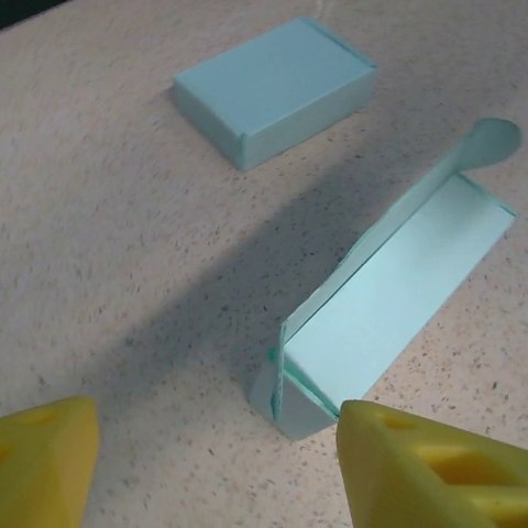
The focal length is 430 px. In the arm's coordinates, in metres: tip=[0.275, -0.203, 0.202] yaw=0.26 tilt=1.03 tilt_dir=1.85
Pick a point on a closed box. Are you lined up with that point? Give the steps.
Closed box: pixel (275, 90)
Where the gripper would land if lowered vertically: (224, 490)
Offset right in the image ≈ 0.044 m
Offset up in the image ≈ 0.303 m
Image right, in the arm's axes = (cos(yaw), sin(yaw)) = (cos(0.26), sin(0.26)) = (0.966, 0.257)
Image up, in the arm's axes = (-sin(yaw), cos(yaw)) = (-0.257, 0.966)
Move = offset right × image right + offset up × image up = 0.044 × (0.966, 0.257) + 0.303 × (-0.257, 0.966) = (-0.035, 0.304) m
New position = tip + move = (0.275, -0.203) + (-0.035, 0.304) = (0.240, 0.101) m
Length of the move = √((-0.035)² + 0.304²) = 0.306 m
Lined up (within 0.02 m)? 0.306 ≥ 0.02, so no
